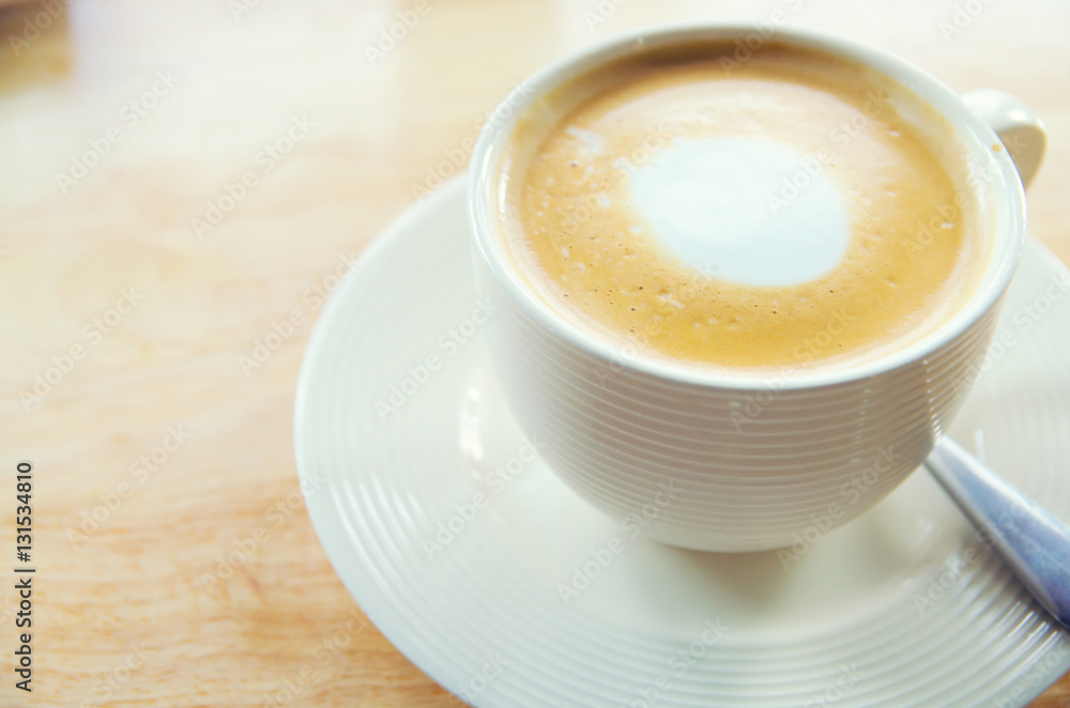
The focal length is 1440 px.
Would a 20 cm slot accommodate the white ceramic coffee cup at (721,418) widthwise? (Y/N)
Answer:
Y
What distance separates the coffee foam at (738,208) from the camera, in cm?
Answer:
Roughly 25.2 cm from the viewpoint.
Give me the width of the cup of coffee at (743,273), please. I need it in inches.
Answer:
Somewhere near 3.9 in.
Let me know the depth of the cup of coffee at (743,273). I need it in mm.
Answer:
That's 241 mm.
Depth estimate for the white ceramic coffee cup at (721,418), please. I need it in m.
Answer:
Roughly 0.219 m.
